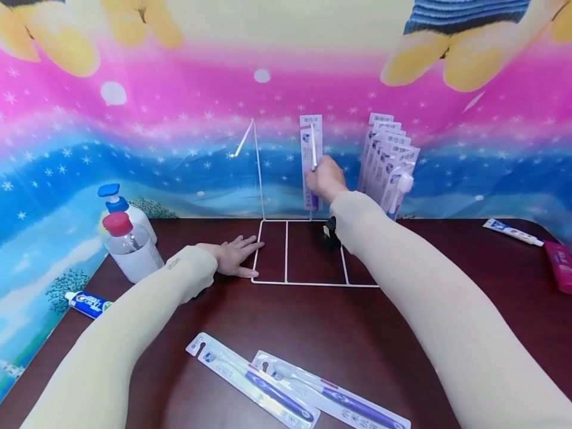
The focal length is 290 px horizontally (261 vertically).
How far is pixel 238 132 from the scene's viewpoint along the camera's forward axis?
0.585m

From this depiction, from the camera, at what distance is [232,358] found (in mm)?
446

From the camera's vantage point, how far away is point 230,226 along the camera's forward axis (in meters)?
0.876

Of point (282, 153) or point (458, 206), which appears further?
point (458, 206)

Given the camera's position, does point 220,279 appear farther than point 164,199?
No

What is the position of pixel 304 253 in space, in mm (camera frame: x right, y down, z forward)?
(40, 95, 641)

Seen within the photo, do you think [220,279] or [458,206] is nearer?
[220,279]

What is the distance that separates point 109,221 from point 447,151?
669mm

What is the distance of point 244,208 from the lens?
706 millimetres

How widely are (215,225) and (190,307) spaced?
0.390 metres

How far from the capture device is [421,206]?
70.0 centimetres

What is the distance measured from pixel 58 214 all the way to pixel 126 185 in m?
0.166

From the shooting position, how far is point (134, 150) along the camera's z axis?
532 mm

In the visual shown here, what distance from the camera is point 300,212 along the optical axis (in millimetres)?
730

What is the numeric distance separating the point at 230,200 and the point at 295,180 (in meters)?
0.165

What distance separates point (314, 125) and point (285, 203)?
0.795 ft

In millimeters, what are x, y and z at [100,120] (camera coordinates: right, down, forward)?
(-329, -186, 482)

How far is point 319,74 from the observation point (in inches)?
18.39

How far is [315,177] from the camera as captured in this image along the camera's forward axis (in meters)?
0.494

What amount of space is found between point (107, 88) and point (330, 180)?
397 mm

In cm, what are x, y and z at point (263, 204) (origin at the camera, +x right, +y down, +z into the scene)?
(-5.7, -2.9, 70.1)
